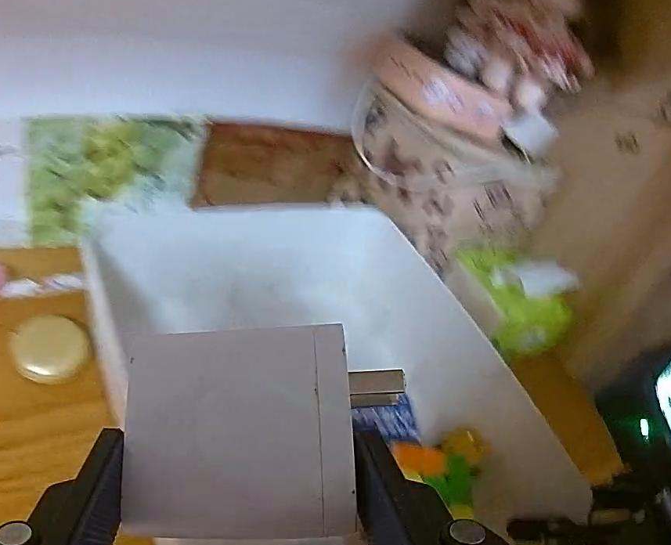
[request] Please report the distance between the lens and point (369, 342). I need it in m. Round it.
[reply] 0.41 meters.
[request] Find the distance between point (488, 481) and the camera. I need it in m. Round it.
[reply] 0.33 meters.
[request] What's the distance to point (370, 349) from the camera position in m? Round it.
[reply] 0.41 meters.
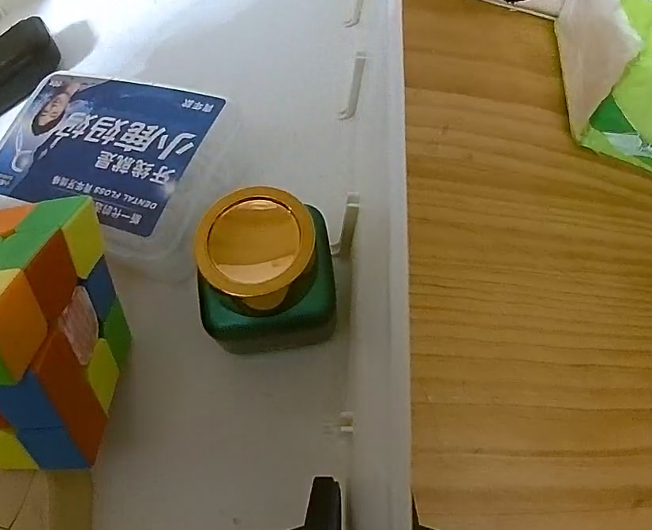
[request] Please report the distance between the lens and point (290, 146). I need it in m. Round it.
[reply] 0.19 meters.
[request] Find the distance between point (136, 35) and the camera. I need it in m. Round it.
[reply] 0.22 meters.
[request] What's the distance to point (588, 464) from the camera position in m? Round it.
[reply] 0.15 meters.
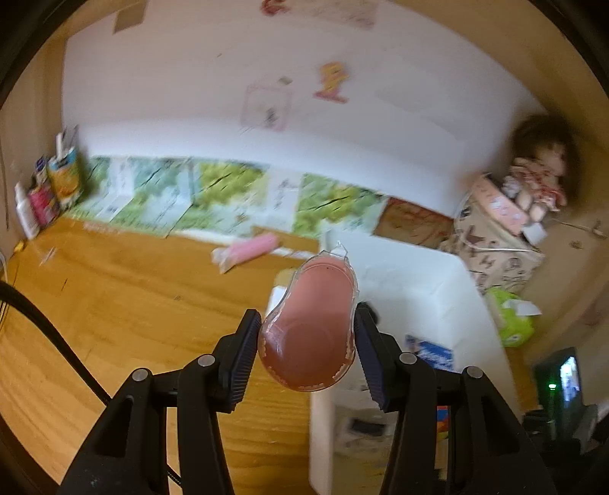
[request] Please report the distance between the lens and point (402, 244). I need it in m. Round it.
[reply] 0.32 meters.
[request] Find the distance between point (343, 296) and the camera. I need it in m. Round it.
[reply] 0.11 meters.
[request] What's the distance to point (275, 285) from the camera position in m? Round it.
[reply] 0.32 meters.
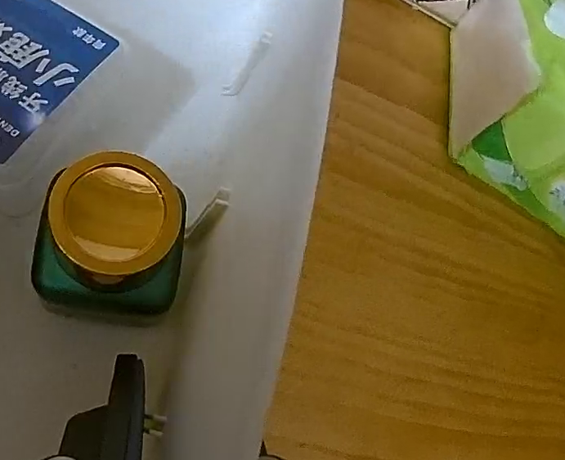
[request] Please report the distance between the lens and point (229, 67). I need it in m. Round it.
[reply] 0.19 meters.
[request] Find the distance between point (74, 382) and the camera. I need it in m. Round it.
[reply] 0.13 meters.
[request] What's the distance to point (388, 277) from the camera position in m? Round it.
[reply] 0.20 meters.
